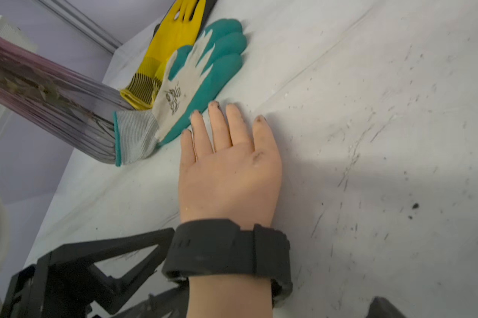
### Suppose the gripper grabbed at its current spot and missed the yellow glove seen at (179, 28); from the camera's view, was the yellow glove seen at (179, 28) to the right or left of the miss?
left

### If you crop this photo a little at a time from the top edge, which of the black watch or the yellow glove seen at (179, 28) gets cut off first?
the yellow glove

